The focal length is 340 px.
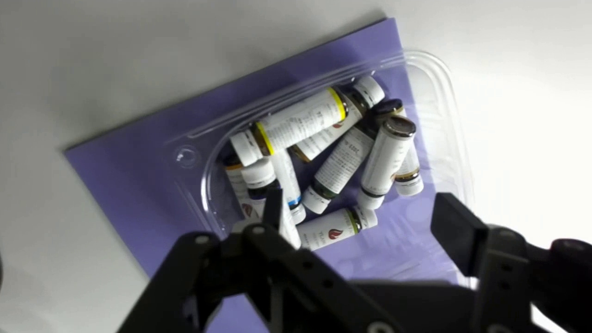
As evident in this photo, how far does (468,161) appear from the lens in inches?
11.78

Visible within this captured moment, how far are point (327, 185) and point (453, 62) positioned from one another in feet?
0.454

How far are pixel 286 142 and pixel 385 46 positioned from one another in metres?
0.110

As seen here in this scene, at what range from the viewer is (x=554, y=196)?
1.078 feet

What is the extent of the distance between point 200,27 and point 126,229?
165mm

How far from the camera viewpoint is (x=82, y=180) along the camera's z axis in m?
0.251

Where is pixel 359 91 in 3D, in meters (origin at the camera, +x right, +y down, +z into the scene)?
(0.044, -0.053, 0.239)

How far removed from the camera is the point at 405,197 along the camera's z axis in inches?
11.81

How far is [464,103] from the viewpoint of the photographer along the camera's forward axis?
280 mm

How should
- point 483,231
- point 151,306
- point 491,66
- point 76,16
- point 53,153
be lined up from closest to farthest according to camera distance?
point 151,306 < point 483,231 < point 76,16 < point 53,153 < point 491,66

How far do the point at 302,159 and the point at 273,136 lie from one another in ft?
0.144

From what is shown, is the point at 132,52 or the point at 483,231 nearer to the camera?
the point at 483,231

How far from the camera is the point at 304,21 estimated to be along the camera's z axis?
240mm

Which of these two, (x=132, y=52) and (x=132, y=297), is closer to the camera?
(x=132, y=52)

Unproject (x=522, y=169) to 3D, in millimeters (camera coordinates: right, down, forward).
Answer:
(206, 2, 312)

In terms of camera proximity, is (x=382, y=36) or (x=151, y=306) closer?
(x=151, y=306)

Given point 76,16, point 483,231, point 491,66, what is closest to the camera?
point 483,231

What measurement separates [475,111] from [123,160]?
0.925 feet

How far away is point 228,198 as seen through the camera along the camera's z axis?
0.272 metres

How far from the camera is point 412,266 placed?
0.326 meters

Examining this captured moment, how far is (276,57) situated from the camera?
245mm

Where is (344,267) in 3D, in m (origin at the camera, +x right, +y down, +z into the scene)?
(0.043, 0.092, 0.310)

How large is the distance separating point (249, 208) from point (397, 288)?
0.174 meters
